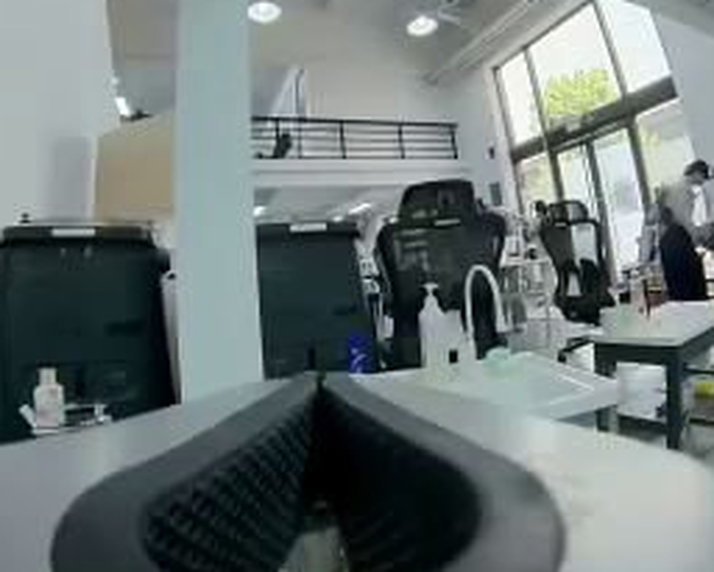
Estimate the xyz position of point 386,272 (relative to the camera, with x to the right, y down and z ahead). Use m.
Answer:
(0.119, -0.054, 1.733)

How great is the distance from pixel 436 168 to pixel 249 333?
718.9 cm

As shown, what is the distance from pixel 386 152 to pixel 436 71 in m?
1.995

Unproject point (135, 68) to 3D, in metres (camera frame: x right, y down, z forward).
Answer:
(-3.764, -3.522, 5.836)

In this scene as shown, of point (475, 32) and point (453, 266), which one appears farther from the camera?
point (475, 32)

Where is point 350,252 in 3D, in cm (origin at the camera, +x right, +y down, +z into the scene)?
(-2.5, -12.3, 159.6)

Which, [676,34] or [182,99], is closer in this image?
[182,99]

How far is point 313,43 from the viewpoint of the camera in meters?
6.777

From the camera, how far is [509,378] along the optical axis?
1.343 m

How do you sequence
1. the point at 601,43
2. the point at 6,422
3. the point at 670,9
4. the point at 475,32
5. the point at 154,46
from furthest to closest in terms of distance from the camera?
the point at 475,32
the point at 154,46
the point at 601,43
the point at 670,9
the point at 6,422

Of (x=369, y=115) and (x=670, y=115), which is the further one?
(x=369, y=115)

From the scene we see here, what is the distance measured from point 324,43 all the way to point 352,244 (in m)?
6.786

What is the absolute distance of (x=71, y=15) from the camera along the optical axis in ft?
6.204

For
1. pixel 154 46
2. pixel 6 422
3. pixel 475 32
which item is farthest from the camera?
pixel 475 32

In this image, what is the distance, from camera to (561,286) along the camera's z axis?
311.7 centimetres

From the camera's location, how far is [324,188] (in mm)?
7133

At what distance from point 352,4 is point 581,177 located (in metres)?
5.096

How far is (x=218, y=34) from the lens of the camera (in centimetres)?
104.3

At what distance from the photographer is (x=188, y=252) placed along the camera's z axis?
1.044m

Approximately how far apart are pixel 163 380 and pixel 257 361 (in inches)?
18.48

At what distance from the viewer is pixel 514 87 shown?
700.8 centimetres

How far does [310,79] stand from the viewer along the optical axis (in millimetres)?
6868

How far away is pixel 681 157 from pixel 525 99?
3.040 metres
